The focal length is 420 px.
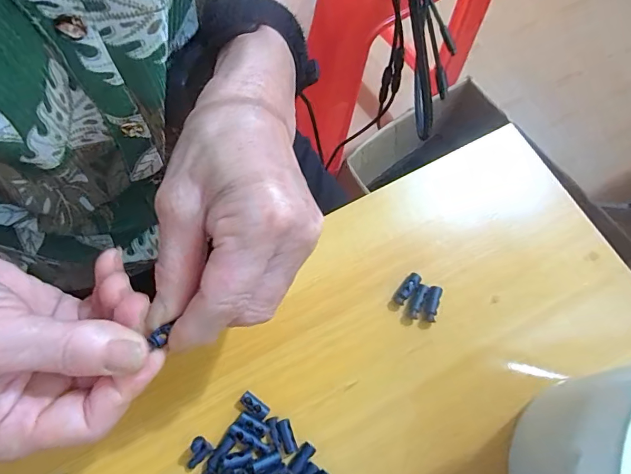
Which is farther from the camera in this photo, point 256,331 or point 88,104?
point 256,331

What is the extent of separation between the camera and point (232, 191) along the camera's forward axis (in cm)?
15.7

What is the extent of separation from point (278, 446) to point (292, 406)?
2.3cm

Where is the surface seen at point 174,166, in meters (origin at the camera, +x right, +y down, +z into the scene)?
(-0.061, -0.030, 0.174)

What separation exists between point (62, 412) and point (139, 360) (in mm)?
41

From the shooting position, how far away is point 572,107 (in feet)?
3.642

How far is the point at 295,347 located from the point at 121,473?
0.125m

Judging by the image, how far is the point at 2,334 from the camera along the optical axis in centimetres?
14.8

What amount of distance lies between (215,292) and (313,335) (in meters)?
0.123

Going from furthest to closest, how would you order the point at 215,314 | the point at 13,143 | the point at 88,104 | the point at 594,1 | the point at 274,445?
the point at 594,1
the point at 274,445
the point at 88,104
the point at 13,143
the point at 215,314

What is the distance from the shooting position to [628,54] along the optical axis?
104.3 centimetres

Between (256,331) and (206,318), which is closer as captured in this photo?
(206,318)

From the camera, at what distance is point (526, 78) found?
1.213 m

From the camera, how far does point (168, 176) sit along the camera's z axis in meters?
0.173

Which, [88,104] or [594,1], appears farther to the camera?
[594,1]

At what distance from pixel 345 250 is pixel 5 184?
0.216 m

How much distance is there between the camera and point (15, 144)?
19.7 centimetres

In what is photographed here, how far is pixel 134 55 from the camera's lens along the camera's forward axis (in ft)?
0.630

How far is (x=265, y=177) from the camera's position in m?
0.158

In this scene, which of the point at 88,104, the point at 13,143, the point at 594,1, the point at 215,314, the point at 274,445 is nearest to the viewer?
the point at 215,314

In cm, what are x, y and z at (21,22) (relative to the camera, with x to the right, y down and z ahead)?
(-12.4, -9.0, 16.5)

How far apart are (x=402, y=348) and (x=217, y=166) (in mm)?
178

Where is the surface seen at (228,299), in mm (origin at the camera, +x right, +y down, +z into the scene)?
(-34, 24, 158)
